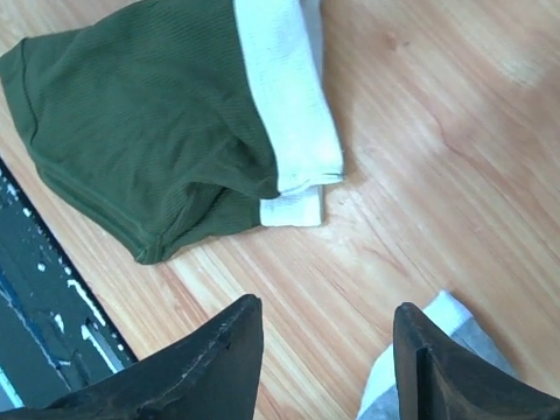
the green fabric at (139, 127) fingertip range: 0.219 metres.
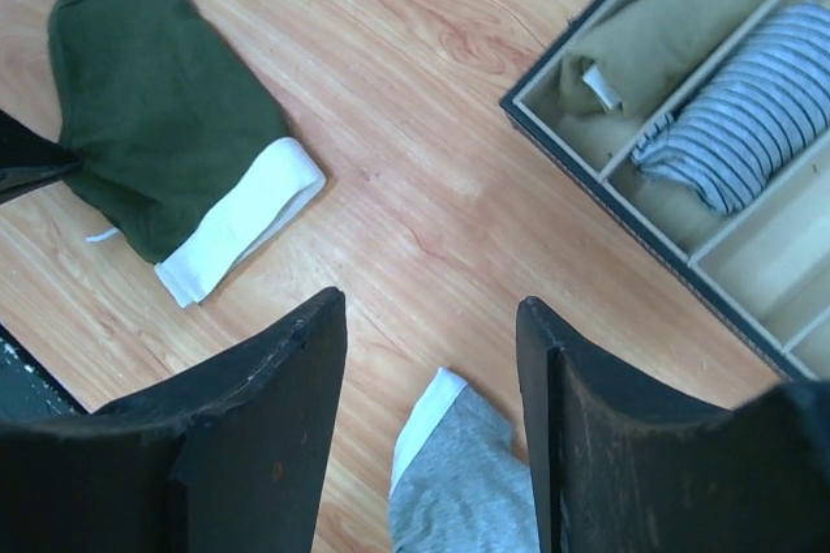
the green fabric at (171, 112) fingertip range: 0.309 metres.
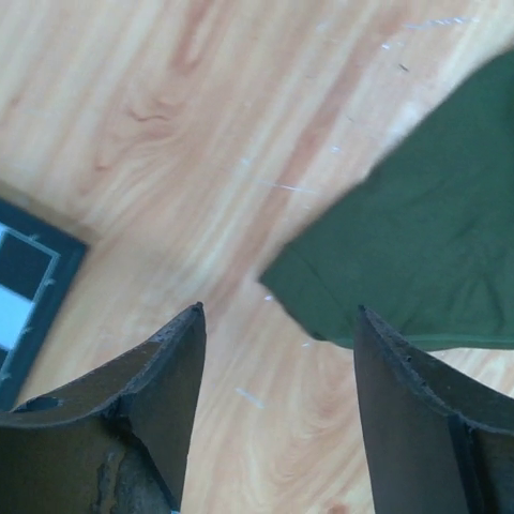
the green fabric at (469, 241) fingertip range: 0.180 metres.
